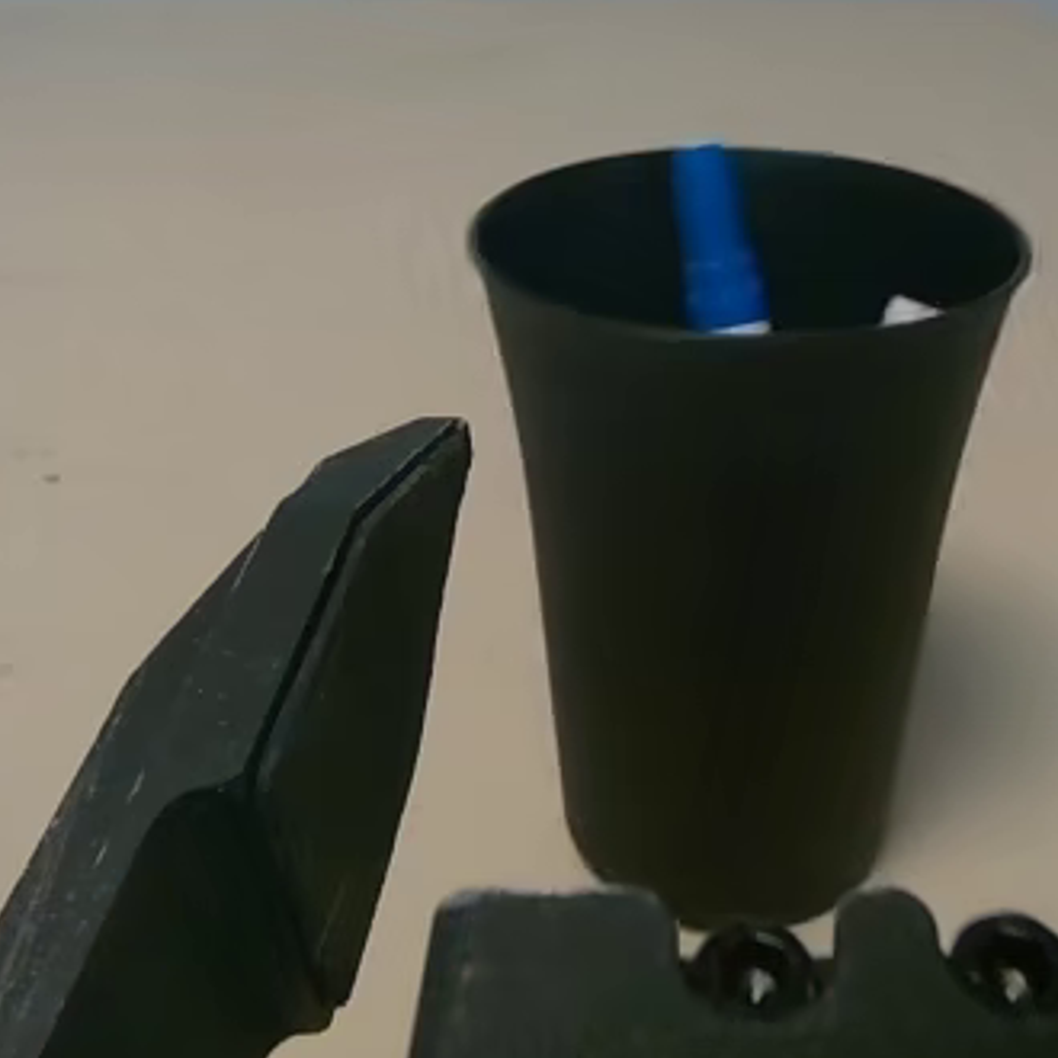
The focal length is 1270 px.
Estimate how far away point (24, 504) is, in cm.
32.8
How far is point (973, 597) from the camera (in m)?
0.297
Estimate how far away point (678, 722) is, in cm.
19.3
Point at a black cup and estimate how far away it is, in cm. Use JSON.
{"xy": [738, 492], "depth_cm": 16.9}
